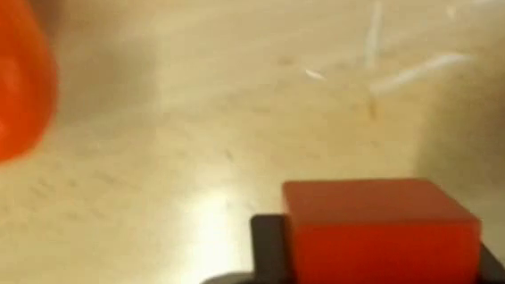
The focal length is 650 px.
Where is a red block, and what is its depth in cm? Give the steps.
Location: (385, 270)
Edge pixels: (288, 265), (479, 260)
Apparent size = √((479 − 288)² + (265 − 260)²) = 191 px
Actual size ≈ 4.0 cm
Distance from the camera = focal length × actual size ÷ apparent size = 650 × 4.0 ÷ 191 = 13.6 cm
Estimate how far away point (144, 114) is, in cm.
28.3
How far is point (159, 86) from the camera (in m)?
0.275
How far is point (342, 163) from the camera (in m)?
0.302
